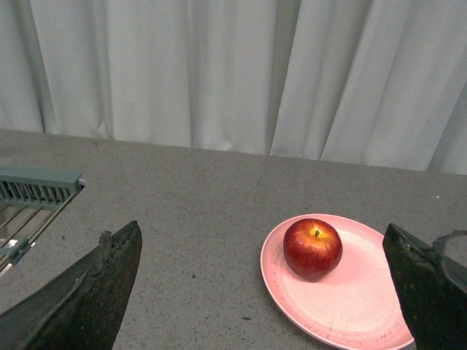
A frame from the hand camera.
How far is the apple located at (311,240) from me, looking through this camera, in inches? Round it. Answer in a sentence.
From where the picture was taken, the apple located at (311,240) is about 15 inches away.
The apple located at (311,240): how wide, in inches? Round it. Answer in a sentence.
The apple located at (311,240) has a width of 3 inches.
